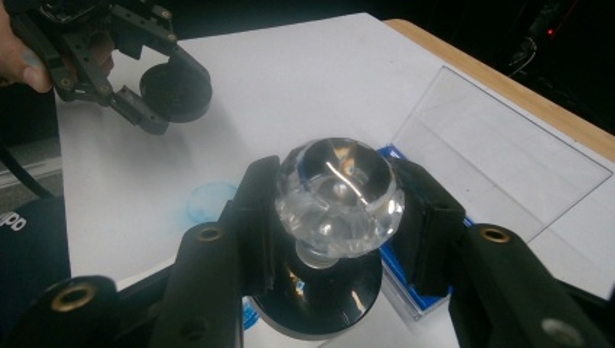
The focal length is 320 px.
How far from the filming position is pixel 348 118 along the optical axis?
1.169 feet

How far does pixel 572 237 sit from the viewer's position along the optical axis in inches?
10.51

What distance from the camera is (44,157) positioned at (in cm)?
113.5

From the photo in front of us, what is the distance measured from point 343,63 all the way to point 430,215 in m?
0.404

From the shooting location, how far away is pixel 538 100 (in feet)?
1.486

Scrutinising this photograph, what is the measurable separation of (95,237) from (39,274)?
0.131ft

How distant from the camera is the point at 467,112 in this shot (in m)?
0.257

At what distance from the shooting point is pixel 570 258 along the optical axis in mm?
252

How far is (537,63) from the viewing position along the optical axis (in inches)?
65.74

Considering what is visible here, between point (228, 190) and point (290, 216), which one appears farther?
point (228, 190)

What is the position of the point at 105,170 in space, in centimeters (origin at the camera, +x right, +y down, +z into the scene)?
(-17.7, -0.3, 27.5)

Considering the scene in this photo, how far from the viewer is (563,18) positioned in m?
1.565

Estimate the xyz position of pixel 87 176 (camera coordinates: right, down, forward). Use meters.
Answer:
(-0.188, 0.002, 0.268)

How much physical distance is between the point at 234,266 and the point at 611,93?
6.468 ft

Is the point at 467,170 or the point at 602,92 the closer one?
the point at 467,170

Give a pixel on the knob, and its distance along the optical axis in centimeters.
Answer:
(338, 195), 8.3 centimeters

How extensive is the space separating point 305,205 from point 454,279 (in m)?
0.040

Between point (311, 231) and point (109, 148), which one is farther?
point (109, 148)
